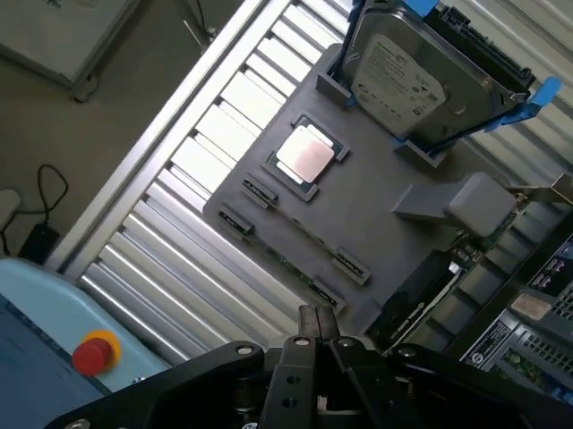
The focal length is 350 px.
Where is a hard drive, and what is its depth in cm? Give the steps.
Pixel: (432, 80)
Endpoints: (359, 17), (487, 123)
Span in the image = sqrt((487 - 359)^2 + (123 - 17)^2) = 166 px
Actual span ≈ 9.9 cm
Distance from the camera = focal length * actual span / span in the image = 350 * 9.9 / 166 = 20.9 cm
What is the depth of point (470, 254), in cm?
26.4
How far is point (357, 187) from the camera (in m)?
0.33
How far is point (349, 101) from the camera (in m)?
0.32
